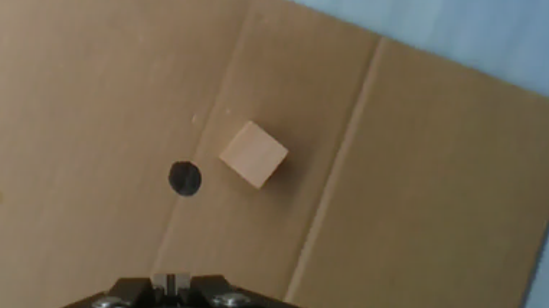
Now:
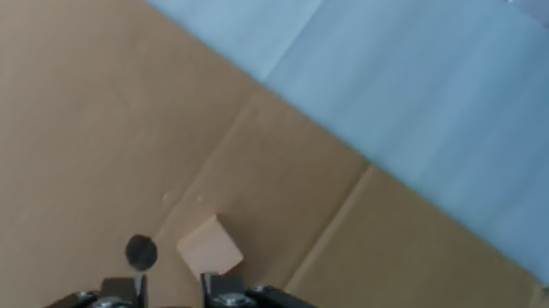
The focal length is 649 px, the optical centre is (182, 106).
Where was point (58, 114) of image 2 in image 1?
[67, 66]
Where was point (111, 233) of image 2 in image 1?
[150, 168]
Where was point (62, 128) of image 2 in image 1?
[75, 79]
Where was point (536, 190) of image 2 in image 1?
[536, 22]
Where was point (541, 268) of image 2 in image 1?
out of view
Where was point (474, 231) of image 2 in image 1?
[490, 74]
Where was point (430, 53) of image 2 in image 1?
out of view
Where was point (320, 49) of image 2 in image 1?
out of view
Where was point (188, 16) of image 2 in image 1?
out of view
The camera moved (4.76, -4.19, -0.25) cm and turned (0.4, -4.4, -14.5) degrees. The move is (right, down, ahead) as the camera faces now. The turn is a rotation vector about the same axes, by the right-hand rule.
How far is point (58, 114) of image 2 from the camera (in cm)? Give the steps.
Match in image 1: (67, 66)
Lens distortion: small
Without the rotation = (67, 66) rotated by (-0.4, 4.4, 14.5) degrees = (130, 50)
Parallax in x = 130 - 58 = 72 px
Pixels from centre = 130 - 182 = -52 px
Depth = (focal length × move right - pixels from centre × move ahead) / parallax = (649 × 4.76 - (-52) × (-0.25)) / 72 = (3089.24 - 13) / 72 = 3076.24 / 72 = 42.7 cm
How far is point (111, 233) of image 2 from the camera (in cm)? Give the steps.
Match in image 1: (150, 168)
Lens distortion: small
Without the rotation = (150, 168) rotated by (-0.4, 4.4, 14.5) degrees = (184, 169)
Parallax in x = 184 - 111 = 73 px
Pixels from centre = 184 - 182 = 2 px
Depth = (focal length × move right - pixels from centre × move ahead) / parallax = (649 × 4.76 - 2 × (-0.25)) / 73 = (3089.24 - (-0.5)) / 73 = 3089.74 / 73 = 42.3 cm
